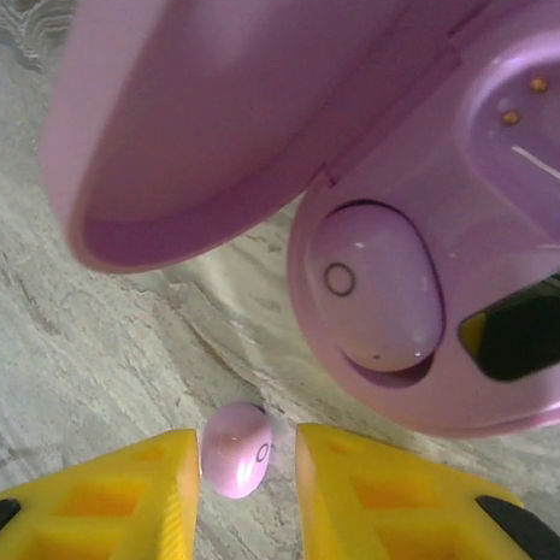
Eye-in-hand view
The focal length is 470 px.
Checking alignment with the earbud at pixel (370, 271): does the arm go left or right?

Right, I think.

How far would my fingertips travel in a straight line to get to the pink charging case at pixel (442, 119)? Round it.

That's about 7 centimeters.

